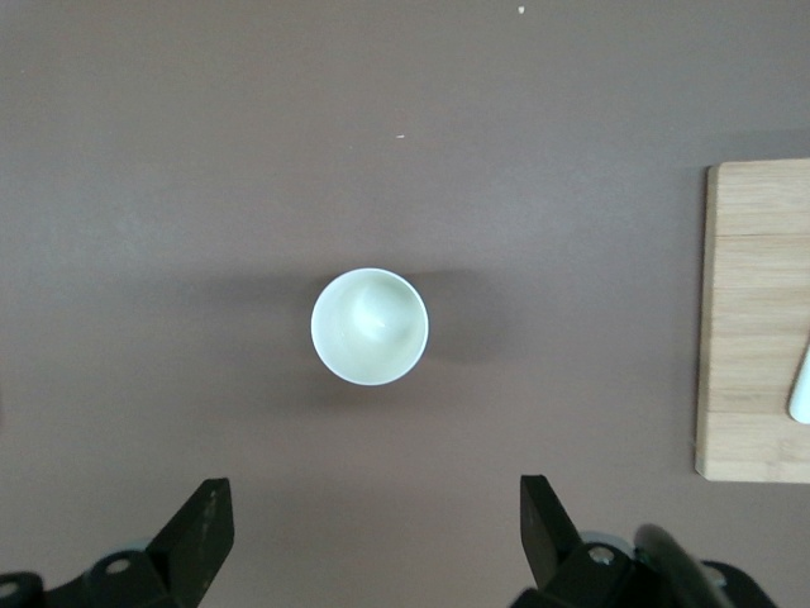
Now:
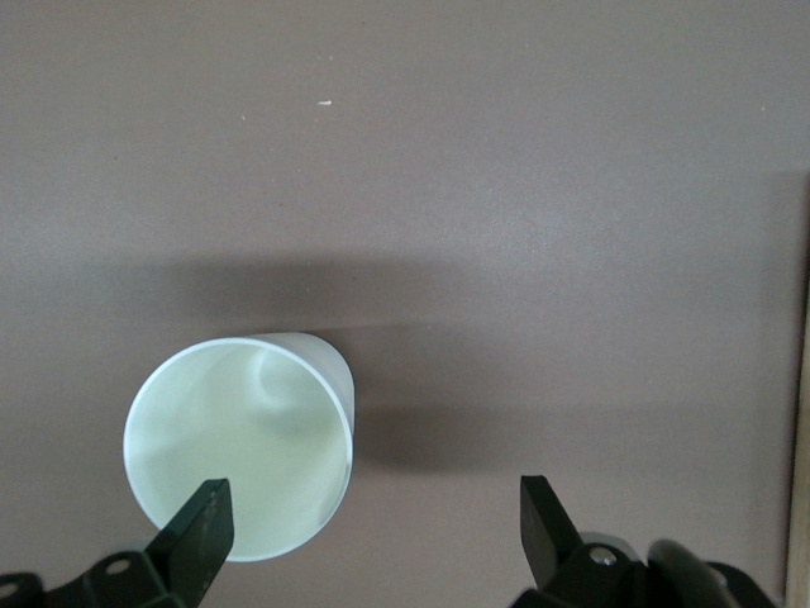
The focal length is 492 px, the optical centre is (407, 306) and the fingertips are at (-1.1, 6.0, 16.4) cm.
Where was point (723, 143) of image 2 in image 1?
[647, 149]
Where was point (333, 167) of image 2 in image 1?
[406, 176]
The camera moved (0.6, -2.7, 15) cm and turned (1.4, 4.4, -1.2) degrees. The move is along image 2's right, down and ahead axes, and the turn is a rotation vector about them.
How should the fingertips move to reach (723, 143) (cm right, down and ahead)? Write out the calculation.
Match in image 1: (647, 149)
Lens distortion: small
Without the rotation = (647, 149) rotated by (-1.4, -4.4, 1.2) degrees = (603, 172)
Shift in x = 603 - 723 = -120 px
Pixels from centre = 603 - 407 = 196 px
Depth = (focal length * move right - pixels from centre * move ahead) / shift = (492 * 0.6 - 196 * 15) / (-120) = (295.2 - 2940) / (-120) = -2644.8 / (-120) = 22.0 cm
Right of the camera: about 14.3 cm
Down from the camera: about -7.4 cm
From the fingertips = (right, down, depth) - fingertips = (14.3, -7.4, 22.0) - (-1.1, 6.0, 16.4) = (15.4, -13.4, 5.6) cm
Between the fingers? no
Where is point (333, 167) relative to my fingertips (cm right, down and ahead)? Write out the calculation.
Match in image 1: (406, 176)
Lens distortion: small
Without the rotation = (406, 176) rotated by (-1.4, -4.4, 1.2) degrees = (371, 188)
Shift in x = 371 - 333 = 38 px
Pixels from centre = 371 - 407 = -36 px
Depth = (focal length * move right - pixels from centre * move ahead) / shift = (492 * 0.6 - (-36) * 15) / 38 = (295.2 - (-540)) / 38 = 835.2 / 38 = 22.0 cm
Right of the camera = (x - centre x) * depth / focal length = (333 - 407) * 22.0 / 492 = -3.3 cm
Down from the camera = (y - centre y) * depth / focal length = (167 - 306) * 22.0 / 492 = -6.2 cm
From the fingertips = (right, down, depth) - fingertips = (-3.3, -6.2, 22.0) - (-1.1, 6.0, 16.4) = (-2.2, -12.2, 5.6) cm
Between the fingers? no
